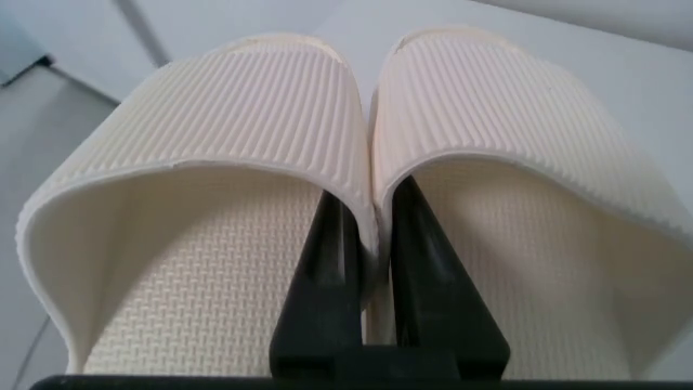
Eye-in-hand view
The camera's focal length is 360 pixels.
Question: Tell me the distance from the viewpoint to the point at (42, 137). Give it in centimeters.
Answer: 150.1 centimeters

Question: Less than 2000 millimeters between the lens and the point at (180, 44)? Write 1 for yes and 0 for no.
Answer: 1

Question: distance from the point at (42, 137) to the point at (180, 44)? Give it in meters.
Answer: 1.155 meters

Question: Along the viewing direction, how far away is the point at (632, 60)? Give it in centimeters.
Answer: 30.4 centimeters

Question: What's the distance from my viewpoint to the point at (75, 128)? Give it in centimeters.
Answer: 149.1 centimeters

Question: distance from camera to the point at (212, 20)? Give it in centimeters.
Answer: 64.5 centimeters

